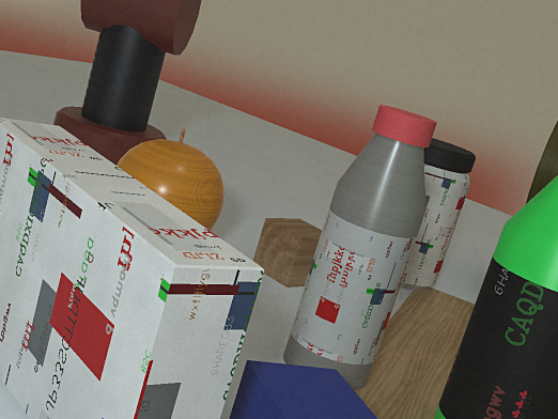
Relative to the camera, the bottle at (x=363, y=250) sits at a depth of 0.414 m.
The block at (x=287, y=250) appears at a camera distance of 0.570 m.
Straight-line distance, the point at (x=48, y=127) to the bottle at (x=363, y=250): 0.162 m.
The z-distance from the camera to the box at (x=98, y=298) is 0.289 m.
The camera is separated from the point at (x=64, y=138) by 0.378 m.
